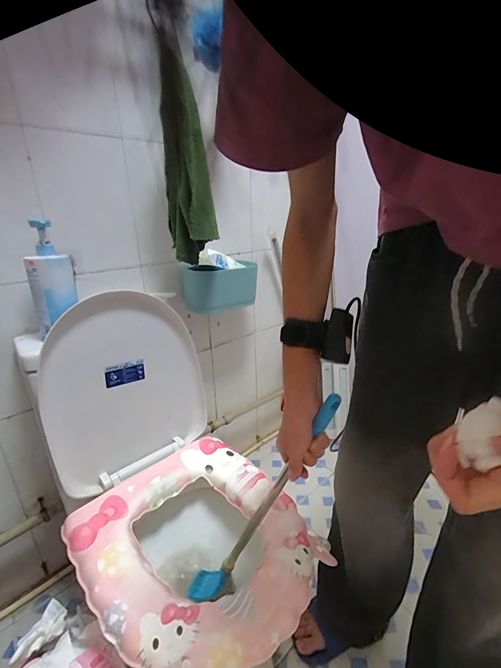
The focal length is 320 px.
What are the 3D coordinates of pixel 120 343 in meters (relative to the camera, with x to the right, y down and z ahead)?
(-0.283, 0.021, 0.698)

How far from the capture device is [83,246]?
812mm

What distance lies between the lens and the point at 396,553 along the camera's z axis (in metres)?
0.695

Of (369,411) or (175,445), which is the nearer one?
(369,411)

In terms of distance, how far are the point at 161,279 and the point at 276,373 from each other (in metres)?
0.661

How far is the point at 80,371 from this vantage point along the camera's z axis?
2.101ft

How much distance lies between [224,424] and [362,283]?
76.8 cm

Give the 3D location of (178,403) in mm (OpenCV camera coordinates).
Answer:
(-183, 177, 822)

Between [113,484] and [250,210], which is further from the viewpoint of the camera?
[250,210]

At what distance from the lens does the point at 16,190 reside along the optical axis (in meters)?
0.746

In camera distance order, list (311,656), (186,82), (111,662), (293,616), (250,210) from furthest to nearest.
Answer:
1. (250,210)
2. (311,656)
3. (186,82)
4. (111,662)
5. (293,616)

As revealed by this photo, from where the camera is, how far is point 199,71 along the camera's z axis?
795 millimetres

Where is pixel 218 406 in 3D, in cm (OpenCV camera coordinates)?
(-11.9, 26.8, 118.3)

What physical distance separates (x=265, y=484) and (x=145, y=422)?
31.4 centimetres

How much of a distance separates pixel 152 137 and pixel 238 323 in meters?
0.627

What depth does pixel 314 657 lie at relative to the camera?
726mm

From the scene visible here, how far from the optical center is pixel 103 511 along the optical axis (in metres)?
0.628

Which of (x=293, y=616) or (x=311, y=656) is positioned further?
(x=311, y=656)

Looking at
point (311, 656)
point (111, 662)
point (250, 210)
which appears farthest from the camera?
point (250, 210)

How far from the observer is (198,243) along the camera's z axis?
743 mm

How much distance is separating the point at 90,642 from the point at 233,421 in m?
0.727

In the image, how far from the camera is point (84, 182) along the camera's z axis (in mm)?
835

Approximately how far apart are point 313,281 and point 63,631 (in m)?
0.759
